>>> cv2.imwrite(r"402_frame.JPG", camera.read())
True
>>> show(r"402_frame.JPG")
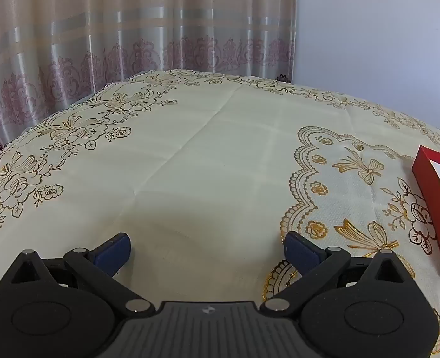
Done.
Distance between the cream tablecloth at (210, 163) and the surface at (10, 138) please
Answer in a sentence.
The distance is about 58.1 centimeters.
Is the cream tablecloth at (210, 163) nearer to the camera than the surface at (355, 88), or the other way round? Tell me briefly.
the cream tablecloth at (210, 163)
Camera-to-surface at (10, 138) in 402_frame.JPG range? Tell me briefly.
Around 43.6 centimeters.
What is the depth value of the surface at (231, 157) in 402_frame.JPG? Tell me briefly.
24.3 centimeters from the camera.
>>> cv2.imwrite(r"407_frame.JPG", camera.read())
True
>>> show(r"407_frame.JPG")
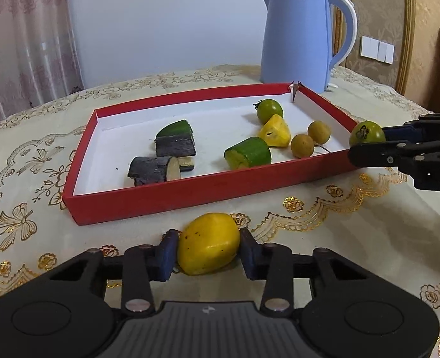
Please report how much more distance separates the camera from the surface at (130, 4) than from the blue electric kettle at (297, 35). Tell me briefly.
Estimated 44.6 centimeters.
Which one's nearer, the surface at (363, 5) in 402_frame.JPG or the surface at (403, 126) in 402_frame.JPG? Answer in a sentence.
The closer one is the surface at (403, 126) in 402_frame.JPG.
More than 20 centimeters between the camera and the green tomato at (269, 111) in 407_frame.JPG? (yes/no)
yes
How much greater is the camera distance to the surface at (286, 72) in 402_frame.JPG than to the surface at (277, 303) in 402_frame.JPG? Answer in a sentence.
The surface at (286, 72) in 402_frame.JPG sits 109.8 centimeters further back.
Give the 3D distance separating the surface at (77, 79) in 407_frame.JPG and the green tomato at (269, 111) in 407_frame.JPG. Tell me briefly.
Straight line: 122.8 centimeters.
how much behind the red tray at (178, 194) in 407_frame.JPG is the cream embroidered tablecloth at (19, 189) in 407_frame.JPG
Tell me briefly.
Roughly 3.1 centimeters.
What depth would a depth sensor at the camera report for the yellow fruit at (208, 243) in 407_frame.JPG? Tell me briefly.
13.2 centimeters from the camera.
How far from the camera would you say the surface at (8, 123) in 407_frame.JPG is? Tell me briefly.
About 37.8 centimeters from the camera.
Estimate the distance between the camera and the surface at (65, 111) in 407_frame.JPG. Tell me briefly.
Roughly 39.0 centimeters from the viewpoint.
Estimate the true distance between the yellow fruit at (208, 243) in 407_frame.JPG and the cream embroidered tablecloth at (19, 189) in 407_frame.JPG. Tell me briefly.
Around 24.8 centimeters, point to point.
